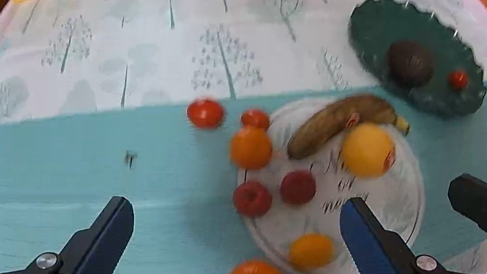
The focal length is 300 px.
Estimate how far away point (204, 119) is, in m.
0.291
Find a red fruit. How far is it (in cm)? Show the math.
Pixel: (298, 186)
Endpoints: (280, 187), (316, 187)
Size in the image = 316 - 280 = 36 px
Actual size ≈ 3.2 cm
Depth = focal length × actual size / size in the image = 300 × 3.2 / 36 = 26.7 cm
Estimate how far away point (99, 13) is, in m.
0.422
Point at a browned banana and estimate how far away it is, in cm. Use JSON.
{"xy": [335, 121], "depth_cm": 28.2}
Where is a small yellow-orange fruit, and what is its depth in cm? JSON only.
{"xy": [310, 251], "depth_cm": 22.0}
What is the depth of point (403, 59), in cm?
31.3
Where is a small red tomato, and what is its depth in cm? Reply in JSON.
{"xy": [458, 78], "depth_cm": 33.5}
